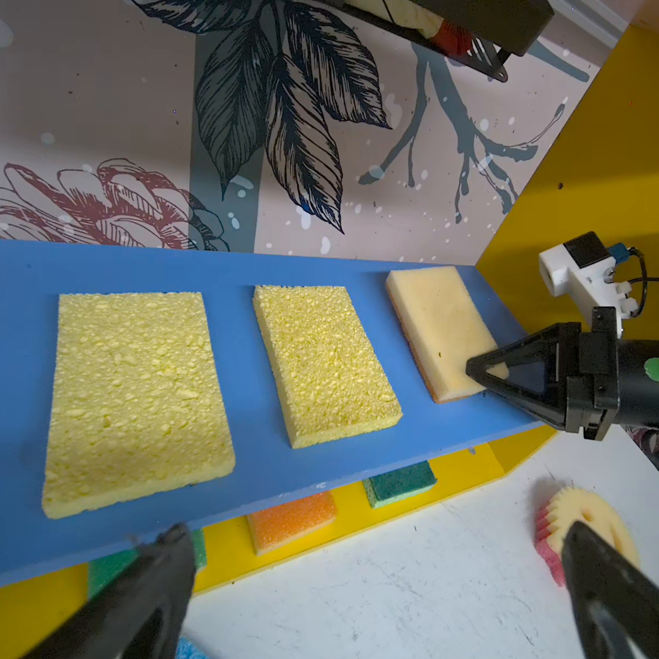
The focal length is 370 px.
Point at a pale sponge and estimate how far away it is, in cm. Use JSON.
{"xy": [440, 328], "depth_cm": 31.8}
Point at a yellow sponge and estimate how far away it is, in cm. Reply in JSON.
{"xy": [324, 363], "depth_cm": 25.8}
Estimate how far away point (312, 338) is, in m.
0.27
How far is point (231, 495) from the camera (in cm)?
19.6
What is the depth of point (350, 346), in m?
0.28
